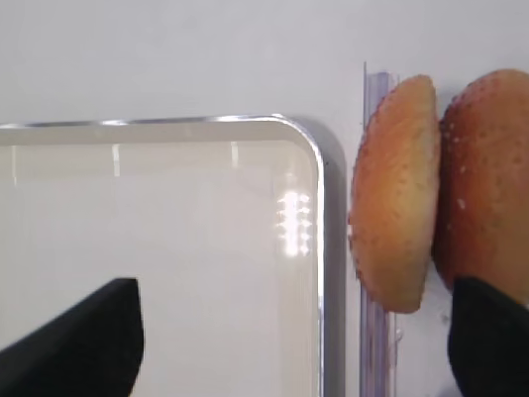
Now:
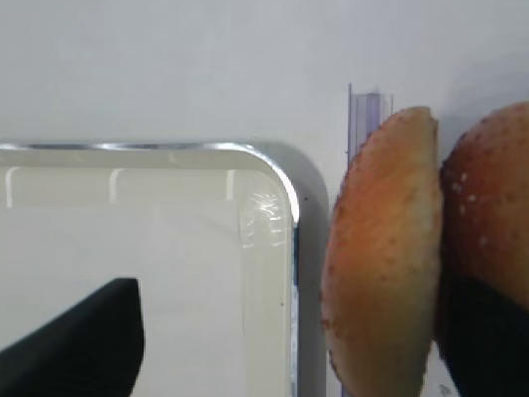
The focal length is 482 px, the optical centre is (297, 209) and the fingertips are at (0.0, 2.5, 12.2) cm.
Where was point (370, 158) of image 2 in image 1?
[386, 111]
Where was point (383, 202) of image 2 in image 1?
[397, 140]
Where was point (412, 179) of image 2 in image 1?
[419, 123]
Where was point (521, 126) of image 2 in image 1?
[494, 84]
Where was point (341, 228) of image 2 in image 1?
[365, 163]
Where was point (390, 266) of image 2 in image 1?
[403, 184]
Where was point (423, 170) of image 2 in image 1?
[426, 117]
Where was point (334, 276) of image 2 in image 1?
[361, 199]
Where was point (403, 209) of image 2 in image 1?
[412, 143]
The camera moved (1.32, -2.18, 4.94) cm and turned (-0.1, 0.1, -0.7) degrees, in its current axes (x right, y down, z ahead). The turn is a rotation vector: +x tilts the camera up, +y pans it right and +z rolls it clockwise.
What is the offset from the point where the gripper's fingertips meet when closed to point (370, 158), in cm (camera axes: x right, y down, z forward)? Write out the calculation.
Same point in image 1: (386, 111)
Lens distortion: small
Corrected for the turn = (386, 111) rotated by (0.1, -0.1, 0.7) degrees = (386, 111)
Shift in y = 111 − 158 = -47 px
Pixels from centre = 111 − 209 = -98 px
Depth = (focal length × move down − pixels from centre × move ahead) ÷ shift = (482 × (-2.18) − (-98) × 4.94) ÷ (-47) = (-1050.76 − (-484.12)) ÷ (-47) = -566.64 ÷ (-47) = 12.1 cm
Right of the camera = (x − centre x) × depth ÷ focal length = (370 − 297) × 12.1 ÷ 482 = 1.8 cm
Down from the camera = (y − centre y) × depth ÷ focal length = (158 − 209) × 12.1 ÷ 482 = -1.3 cm
From the fingertips = (right, down, depth) − fingertips = (1.8, -1.3, 12.1) − (0.0, 2.5, 12.2) = (1.8, -3.8, -0.1) cm
Would the fingertips close on that exact spot? no
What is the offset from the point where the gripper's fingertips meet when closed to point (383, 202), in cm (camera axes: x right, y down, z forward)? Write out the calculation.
Same point in image 1: (397, 140)
Lens distortion: small
Corrected for the turn = (397, 140) rotated by (0.1, -0.1, 0.7) degrees = (397, 140)
Shift in y = 140 − 202 = -62 px
Pixels from centre = 140 − 209 = -69 px
Depth = (focal length × move down − pixels from centre × move ahead) ÷ shift = (482 × (-2.18) − (-69) × 4.94) ÷ (-62) = (-1050.76 − (-340.86)) ÷ (-62) = -709.9 ÷ (-62) = 11.4 cm
Right of the camera = (x − centre x) × depth ÷ focal length = (383 − 297) × 11.4 ÷ 482 = 2.0 cm
Down from the camera = (y − centre y) × depth ÷ focal length = (202 − 209) × 11.4 ÷ 482 = -0.2 cm
From the fingertips = (right, down, depth) − fingertips = (2.0, -0.2, 11.4) − (0.0, 2.5, 12.2) = (2.0, -2.7, -0.8) cm
Would the fingertips close on that exact spot? no
